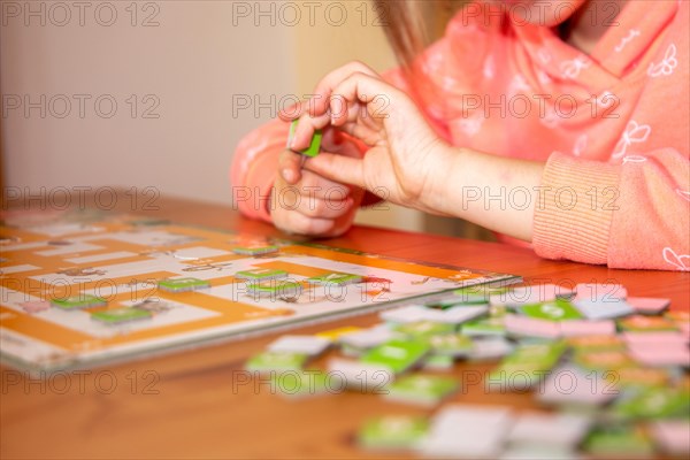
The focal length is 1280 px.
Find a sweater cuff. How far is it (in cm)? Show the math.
Location: (575, 209)
Opposite edges: (567, 258), (583, 160)
Apparent size = sqrt((583 - 567)**2 + (258 - 160)**2) = 99 px
Physical size ~ 6.4 cm
Depth = focal length * physical size / apparent size = 1280 * 6.4 / 99 = 82.7 cm
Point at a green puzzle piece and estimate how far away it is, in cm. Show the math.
Location: (619, 442)
Opposite edges: (584, 442), (652, 444)
Apparent size = sqrt((652 - 584)**2 + (444 - 442)**2) = 68 px
Physical size ~ 2.9 cm
Depth = focal length * physical size / apparent size = 1280 * 2.9 / 68 = 54.6 cm
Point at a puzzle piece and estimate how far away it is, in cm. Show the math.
Location: (421, 389)
Opposite edges: (384, 396), (457, 386)
Apparent size = sqrt((457 - 384)**2 + (396 - 386)**2) = 74 px
Physical size ~ 3.4 cm
Depth = focal length * physical size / apparent size = 1280 * 3.4 / 74 = 58.8 cm
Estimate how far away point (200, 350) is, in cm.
66.4
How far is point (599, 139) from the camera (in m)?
1.04
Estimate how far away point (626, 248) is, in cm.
81.9
